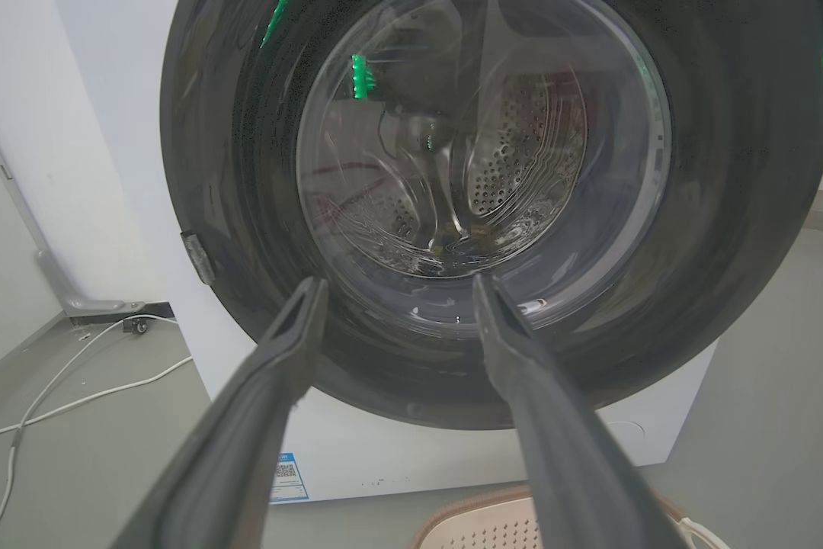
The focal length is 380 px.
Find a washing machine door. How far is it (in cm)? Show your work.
Position in the image: (723, 229)
Endpoints: (175, 215), (806, 215)
Apparent size = 806 - 175 = 631 px
Actual size ≈ 48.8 cm
Depth = focal length × actual size / apparent size = 380 × 48.8 / 631 = 29.4 cm
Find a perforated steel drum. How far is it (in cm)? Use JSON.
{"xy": [517, 144], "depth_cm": 37.4}
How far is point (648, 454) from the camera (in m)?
0.546
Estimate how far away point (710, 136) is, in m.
0.265
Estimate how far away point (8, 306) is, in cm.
87.1
